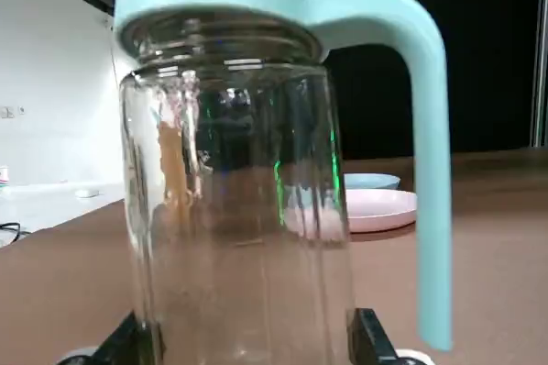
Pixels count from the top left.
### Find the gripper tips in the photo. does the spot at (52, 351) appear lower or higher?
Lower

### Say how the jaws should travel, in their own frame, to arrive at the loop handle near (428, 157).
Right by 55 millimetres; up by 69 millimetres; back by 39 millimetres

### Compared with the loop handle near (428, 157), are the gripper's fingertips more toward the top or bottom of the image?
Bottom

